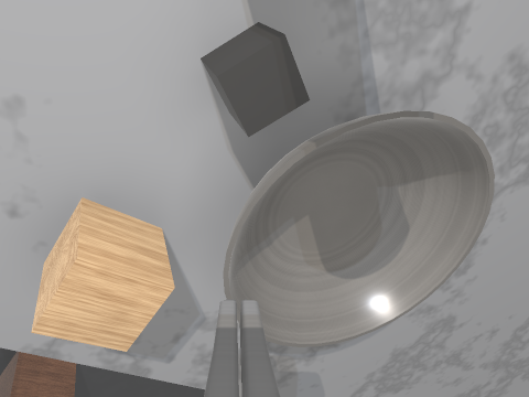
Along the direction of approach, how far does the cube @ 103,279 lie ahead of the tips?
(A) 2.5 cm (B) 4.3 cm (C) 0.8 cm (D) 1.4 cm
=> (B)
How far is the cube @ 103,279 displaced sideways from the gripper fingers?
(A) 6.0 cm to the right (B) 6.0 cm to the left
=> (B)
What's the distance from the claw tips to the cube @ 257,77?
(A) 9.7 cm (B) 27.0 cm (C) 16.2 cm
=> (A)
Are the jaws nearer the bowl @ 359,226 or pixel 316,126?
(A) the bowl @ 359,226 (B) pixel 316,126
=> (B)
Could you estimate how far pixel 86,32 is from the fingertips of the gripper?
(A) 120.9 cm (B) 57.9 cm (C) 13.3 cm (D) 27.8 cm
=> (C)
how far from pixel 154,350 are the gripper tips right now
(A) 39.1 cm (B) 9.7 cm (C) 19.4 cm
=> (C)
